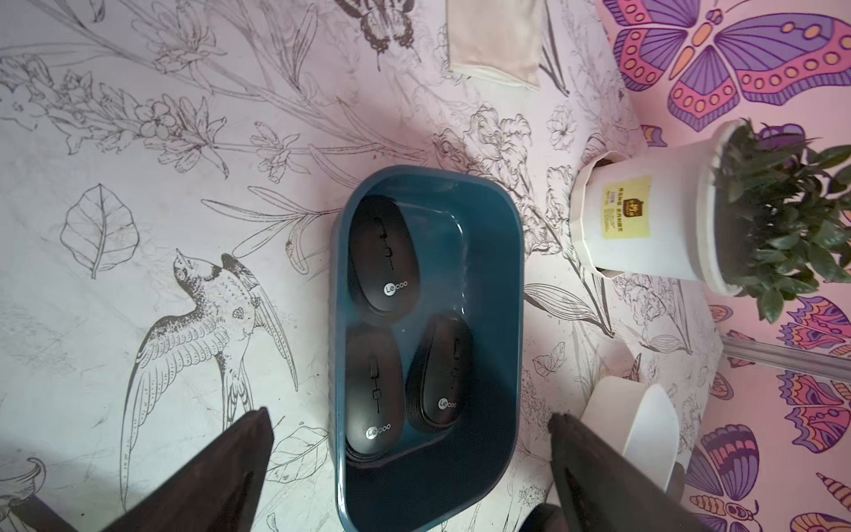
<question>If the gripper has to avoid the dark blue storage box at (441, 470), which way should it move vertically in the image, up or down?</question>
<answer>Up.</answer>
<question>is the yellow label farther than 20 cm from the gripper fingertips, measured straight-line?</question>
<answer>Yes.</answer>
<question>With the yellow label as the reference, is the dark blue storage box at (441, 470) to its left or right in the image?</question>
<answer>Left.</answer>
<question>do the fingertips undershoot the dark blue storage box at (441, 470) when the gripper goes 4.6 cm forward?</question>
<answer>Yes.</answer>
